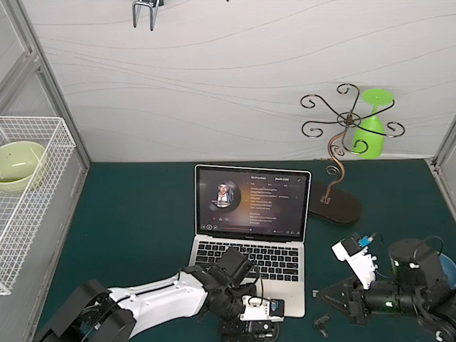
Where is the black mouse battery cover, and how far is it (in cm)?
(320, 321), 89.5 cm
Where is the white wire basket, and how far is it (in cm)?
(2, 175), 72.0 cm
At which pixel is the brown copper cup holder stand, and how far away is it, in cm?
(345, 126), 88.4 cm
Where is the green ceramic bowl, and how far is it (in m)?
(10, 166), 0.749 m
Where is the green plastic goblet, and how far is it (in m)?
(370, 132), 0.858 m
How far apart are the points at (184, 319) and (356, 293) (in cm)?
28.9
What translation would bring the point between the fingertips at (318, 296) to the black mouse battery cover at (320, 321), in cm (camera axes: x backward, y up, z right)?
-18.1, -11.1, 3.7
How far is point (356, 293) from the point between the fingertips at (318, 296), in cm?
11.0
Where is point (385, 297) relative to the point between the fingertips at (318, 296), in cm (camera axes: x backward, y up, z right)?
9.6, 2.4, 9.4
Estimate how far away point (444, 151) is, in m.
1.220
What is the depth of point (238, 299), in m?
0.784
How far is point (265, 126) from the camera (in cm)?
114.8
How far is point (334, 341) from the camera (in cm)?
88.2
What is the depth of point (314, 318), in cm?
89.5
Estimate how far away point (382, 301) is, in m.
0.621
